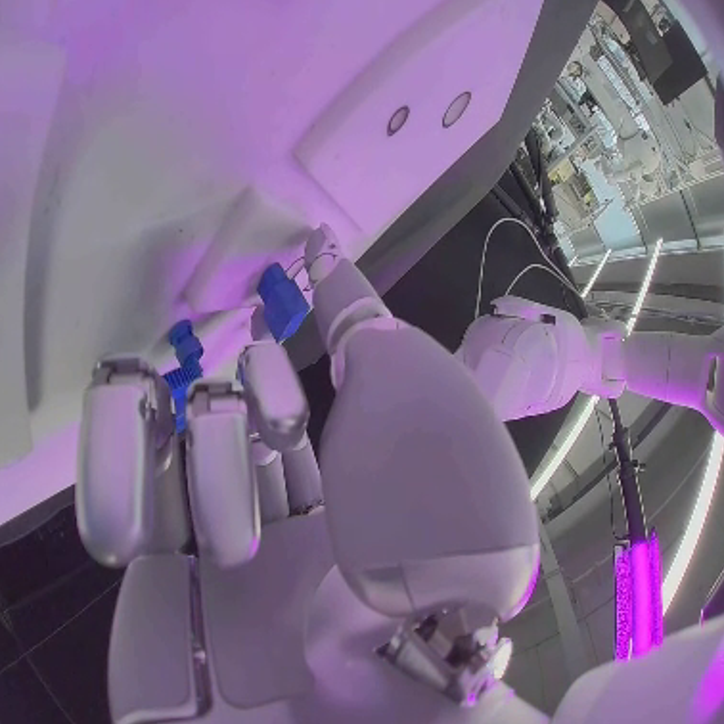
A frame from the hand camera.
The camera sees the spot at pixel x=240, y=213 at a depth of 0.080 m.
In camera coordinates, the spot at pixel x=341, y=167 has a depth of 0.095 m.
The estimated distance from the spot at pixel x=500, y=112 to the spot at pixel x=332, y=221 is 0.177 m.
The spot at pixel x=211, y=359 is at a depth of 0.166 m.
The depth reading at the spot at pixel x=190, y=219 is 0.066 m.
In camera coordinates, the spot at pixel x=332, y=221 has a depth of 0.141 m.
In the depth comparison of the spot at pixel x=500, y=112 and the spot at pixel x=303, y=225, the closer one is the spot at pixel x=303, y=225.
